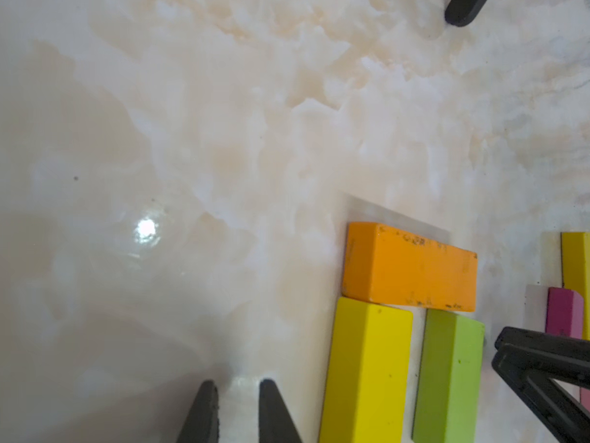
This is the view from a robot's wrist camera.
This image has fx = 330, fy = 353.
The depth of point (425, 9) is 18.5 cm.
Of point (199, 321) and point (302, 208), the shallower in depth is point (199, 321).
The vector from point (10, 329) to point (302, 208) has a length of 9.2 cm.
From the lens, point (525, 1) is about 28.8 cm away.
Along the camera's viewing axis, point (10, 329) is 6.3 cm out.
